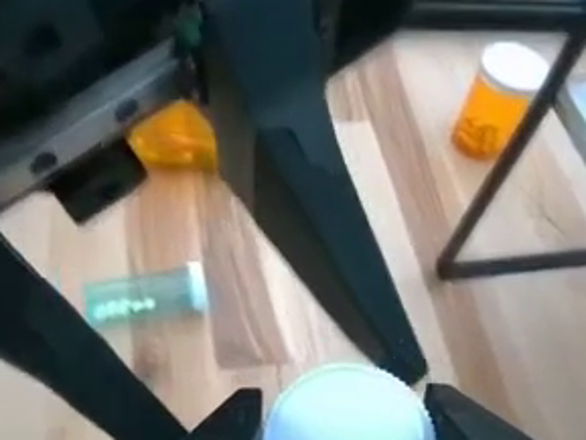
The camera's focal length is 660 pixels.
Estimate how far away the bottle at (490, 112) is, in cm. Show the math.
Actual size ~ 7.7 cm
Edge pixels: (469, 155), (524, 45)
Size in pixels = sqrt((524 - 469)**2 + (155 - 45)**2) = 123 px
Depth = focal length * actual size / size in pixels = 660 * 7.7 / 123 = 41.3 cm
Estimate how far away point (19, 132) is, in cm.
12.7
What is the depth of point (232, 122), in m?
0.13
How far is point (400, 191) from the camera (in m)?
0.43
